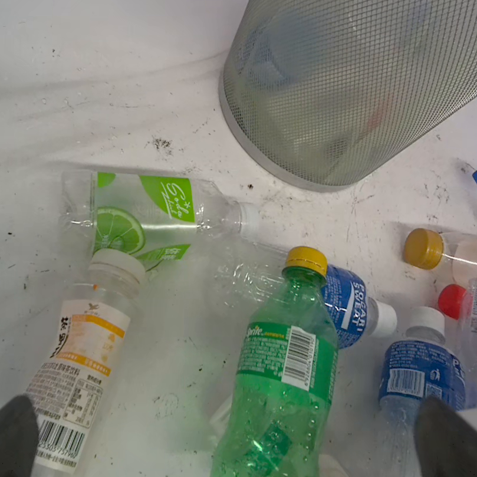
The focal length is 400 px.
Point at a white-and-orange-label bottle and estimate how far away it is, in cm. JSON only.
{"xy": [73, 372], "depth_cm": 23.0}
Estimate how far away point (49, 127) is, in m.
0.361
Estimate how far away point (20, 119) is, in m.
0.354
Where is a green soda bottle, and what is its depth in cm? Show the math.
Location: (278, 398)
Edges: (235, 384), (331, 400)
Size in pixels = sqrt((331 - 235)^2 + (400 - 384)^2) = 97 px
True size ≈ 5.8 cm
Depth = focal length * true size / size in pixels = 400 * 5.8 / 97 = 23.9 cm
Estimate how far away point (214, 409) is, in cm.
30.5
